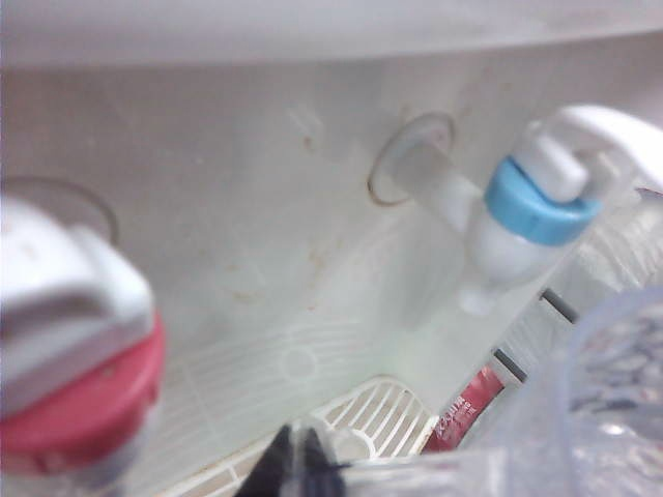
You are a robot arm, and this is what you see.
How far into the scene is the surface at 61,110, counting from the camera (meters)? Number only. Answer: 0.078
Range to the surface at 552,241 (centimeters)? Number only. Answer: 10.7
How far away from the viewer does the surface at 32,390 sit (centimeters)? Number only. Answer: 5.2
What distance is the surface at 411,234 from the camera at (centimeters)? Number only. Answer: 17.7
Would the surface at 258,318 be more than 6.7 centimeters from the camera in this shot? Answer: Yes
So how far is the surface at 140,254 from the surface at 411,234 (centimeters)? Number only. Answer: 10.1
